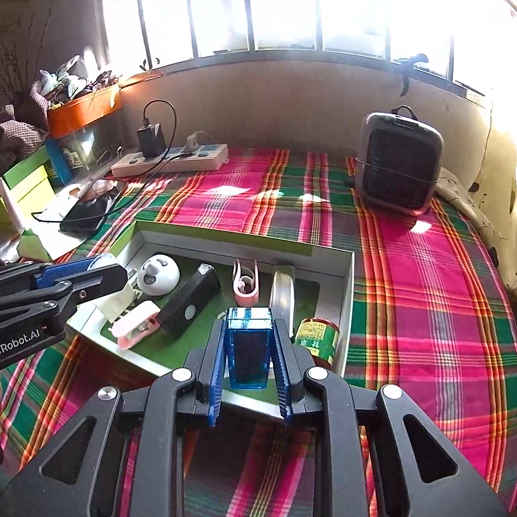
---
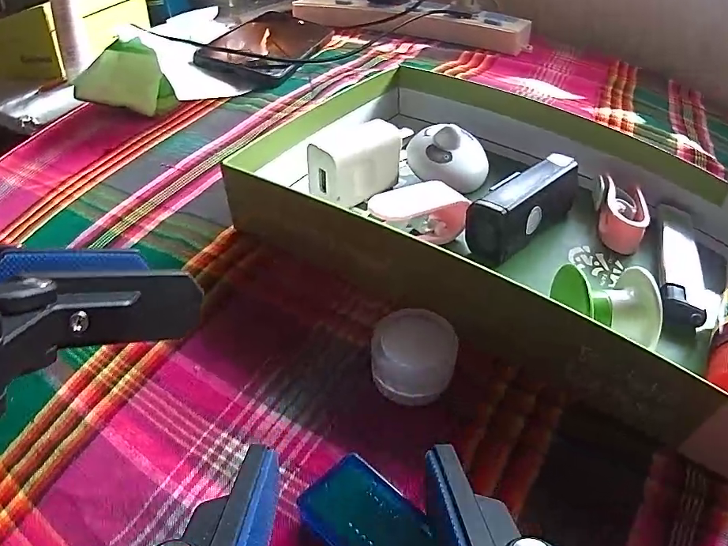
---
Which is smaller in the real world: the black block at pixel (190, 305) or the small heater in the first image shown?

The black block.

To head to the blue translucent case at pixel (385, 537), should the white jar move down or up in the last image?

Down.

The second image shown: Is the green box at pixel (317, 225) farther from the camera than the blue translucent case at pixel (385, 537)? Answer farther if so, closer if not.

Farther.

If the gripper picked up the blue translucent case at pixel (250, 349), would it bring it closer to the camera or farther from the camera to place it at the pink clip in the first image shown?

Farther.

